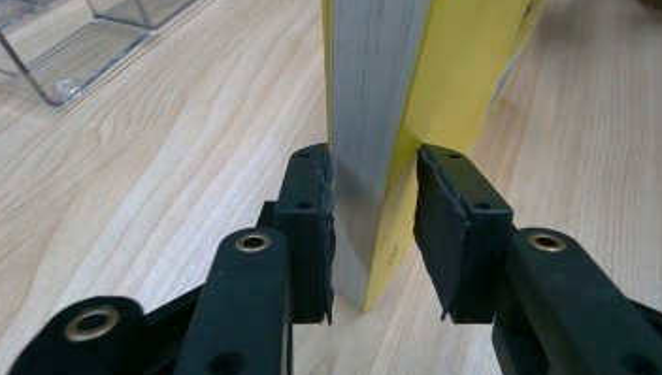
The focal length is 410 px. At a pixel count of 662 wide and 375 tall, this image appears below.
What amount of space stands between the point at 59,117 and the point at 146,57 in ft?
0.206

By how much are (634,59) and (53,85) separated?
343 mm

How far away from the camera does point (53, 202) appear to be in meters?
0.186

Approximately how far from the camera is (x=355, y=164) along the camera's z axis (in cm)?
9.7

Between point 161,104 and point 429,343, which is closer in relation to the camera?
point 429,343

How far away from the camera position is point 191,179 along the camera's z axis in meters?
0.192

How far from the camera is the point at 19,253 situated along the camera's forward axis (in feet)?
0.556

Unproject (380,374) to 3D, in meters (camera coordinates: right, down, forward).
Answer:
(0.017, 0.063, 0.136)

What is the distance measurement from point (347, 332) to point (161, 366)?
0.304ft

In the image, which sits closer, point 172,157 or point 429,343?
point 429,343

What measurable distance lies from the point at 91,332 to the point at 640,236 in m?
0.193

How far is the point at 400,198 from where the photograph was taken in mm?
111

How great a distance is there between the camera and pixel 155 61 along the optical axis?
254 millimetres

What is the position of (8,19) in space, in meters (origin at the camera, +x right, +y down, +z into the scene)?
(-0.219, -0.114, 0.286)

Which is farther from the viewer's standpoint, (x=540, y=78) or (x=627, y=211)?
(x=540, y=78)

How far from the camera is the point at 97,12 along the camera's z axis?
284mm

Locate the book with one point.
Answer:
(391,78)

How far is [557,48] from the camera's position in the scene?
252 millimetres
